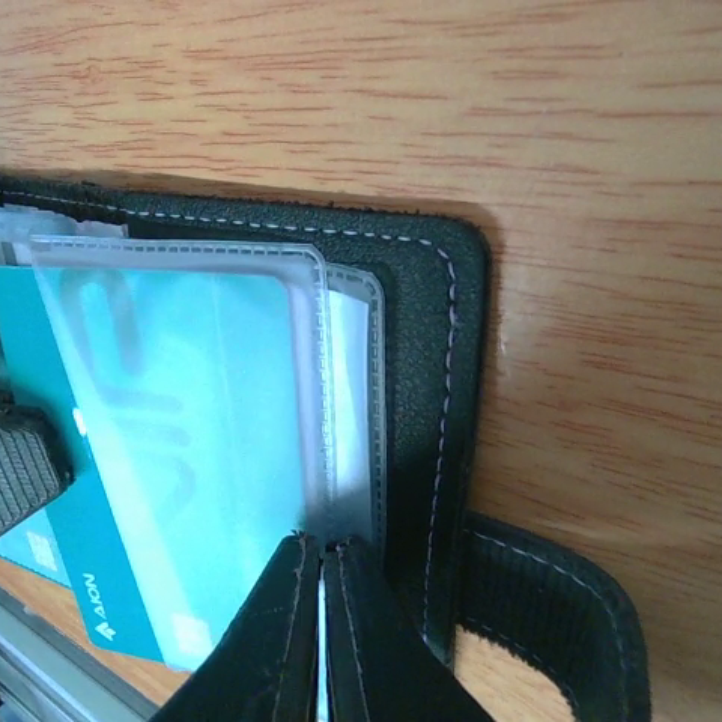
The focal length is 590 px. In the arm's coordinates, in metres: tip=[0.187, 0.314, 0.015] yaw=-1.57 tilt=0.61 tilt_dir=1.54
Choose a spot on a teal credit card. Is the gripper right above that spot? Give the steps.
Teal credit card: at (161, 372)
Where the gripper would land: (346, 541)
Offset right in the image ≈ -0.027 m
Offset up in the image ≈ 0.029 m
Image right, in the arm's axes = (cos(yaw), sin(yaw)) = (cos(-1.57), sin(-1.57)) = (0.001, -1.000)
Image up, in the arm's axes = (-sin(yaw), cos(yaw)) = (1.000, 0.001)
Move = offset right × image right + offset up × image up = -0.027 × (0.001, -1.000) + 0.029 × (1.000, 0.001) = (0.029, 0.027) m
Target = tip + move = (0.187, 0.314) + (0.029, 0.027) = (0.216, 0.341) m
Distance to move = √(0.029² + 0.027²) = 0.040 m
Lined up (within 0.02 m)? 0.040 ≥ 0.02, so no
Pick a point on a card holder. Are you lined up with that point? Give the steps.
Card holder: at (429, 262)
Where the gripper would land: (346, 541)
Offset right in the image ≈ 0.013 m
Offset up in the image ≈ 0.052 m
Image right, in the arm's axes = (cos(yaw), sin(yaw)) = (cos(-1.57), sin(-1.57)) = (0.001, -1.000)
Image up, in the arm's axes = (-sin(yaw), cos(yaw)) = (1.000, 0.001)
Move = offset right × image right + offset up × image up = 0.013 × (0.001, -1.000) + 0.052 × (1.000, 0.001) = (0.052, -0.013) m
Target = tip + move = (0.187, 0.314) + (0.052, -0.013) = (0.239, 0.301) m
Distance to move = √(0.052² + (-0.013)²) = 0.054 m
Lined up (within 0.02 m)? 0.054 ≥ 0.02, so no
